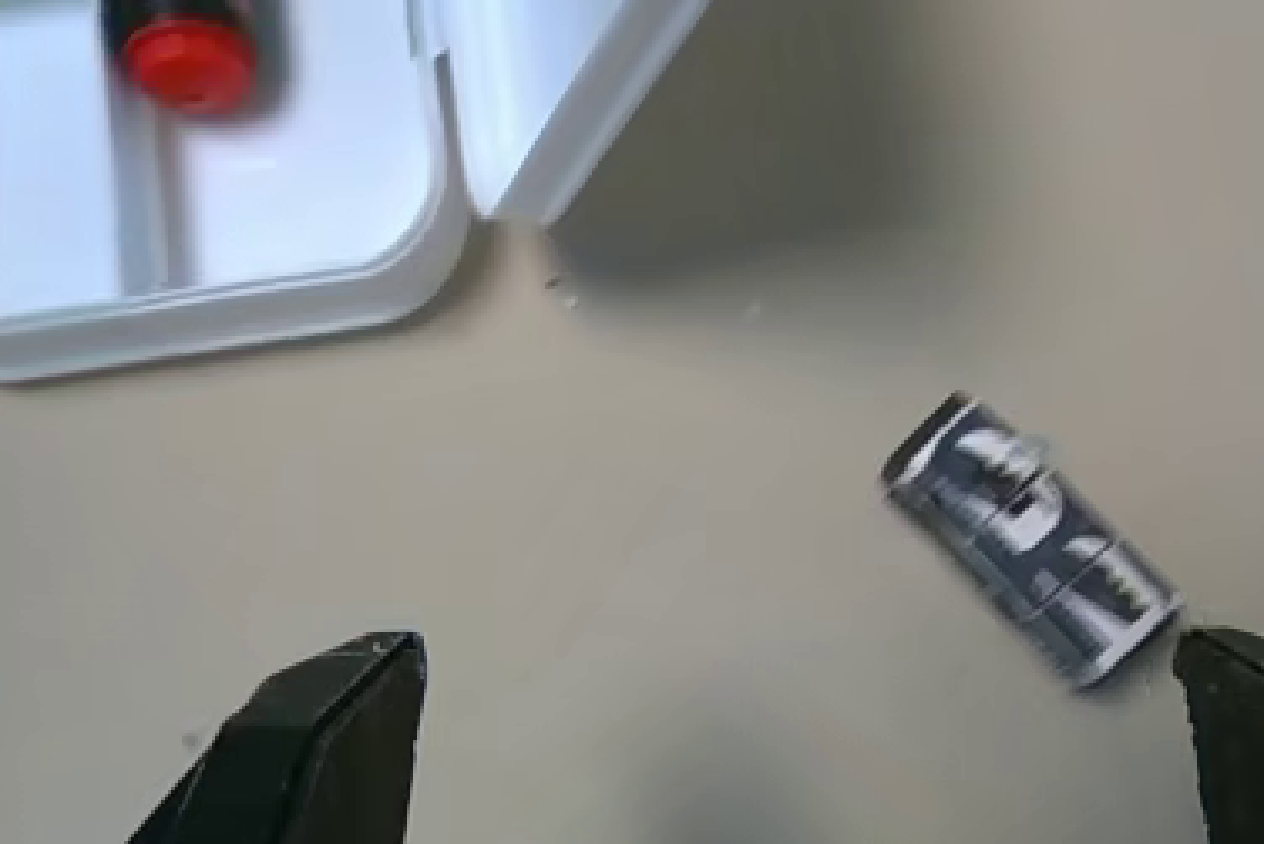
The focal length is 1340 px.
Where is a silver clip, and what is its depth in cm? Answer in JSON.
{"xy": [1030, 536], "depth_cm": 18.1}
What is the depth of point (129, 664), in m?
0.195
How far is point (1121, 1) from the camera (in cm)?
20.1
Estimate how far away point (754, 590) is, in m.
0.192
